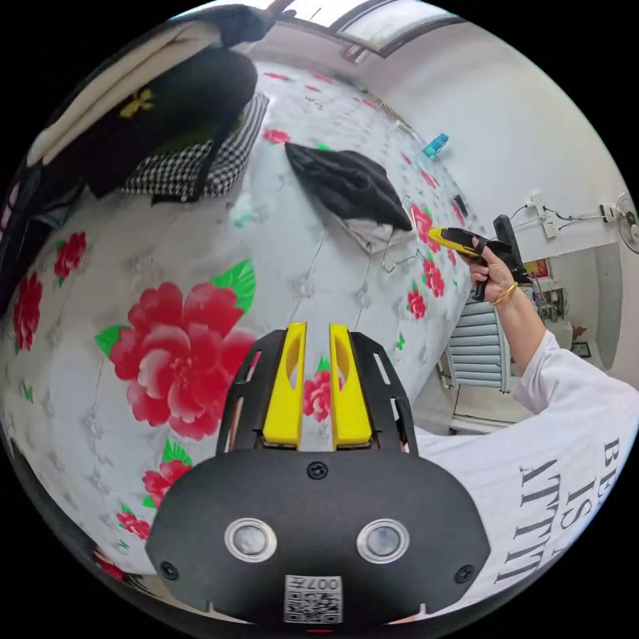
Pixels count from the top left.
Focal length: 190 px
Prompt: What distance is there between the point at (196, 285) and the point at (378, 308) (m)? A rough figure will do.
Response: About 0.29 meters.

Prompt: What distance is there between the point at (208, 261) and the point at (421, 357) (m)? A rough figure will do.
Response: About 0.43 meters.

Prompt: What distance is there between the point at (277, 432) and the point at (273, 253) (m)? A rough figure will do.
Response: About 0.23 meters.

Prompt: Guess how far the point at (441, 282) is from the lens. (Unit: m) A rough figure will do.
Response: Maybe 0.49 meters.

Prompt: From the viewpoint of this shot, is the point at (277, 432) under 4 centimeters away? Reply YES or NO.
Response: NO.

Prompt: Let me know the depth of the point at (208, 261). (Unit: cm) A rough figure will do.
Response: I'd estimate 20 centimeters.

